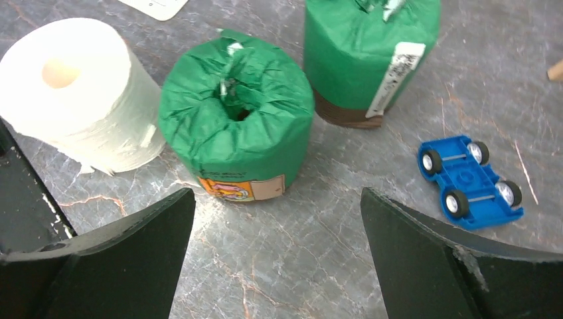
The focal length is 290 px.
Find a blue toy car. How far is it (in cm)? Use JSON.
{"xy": [479, 199], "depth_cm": 25.9}
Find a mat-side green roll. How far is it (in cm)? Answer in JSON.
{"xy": [237, 104], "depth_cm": 21.8}
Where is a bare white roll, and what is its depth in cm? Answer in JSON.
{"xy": [81, 94], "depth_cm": 22.4}
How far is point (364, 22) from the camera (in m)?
0.218
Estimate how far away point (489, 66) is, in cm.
34.5
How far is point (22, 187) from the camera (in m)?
0.303
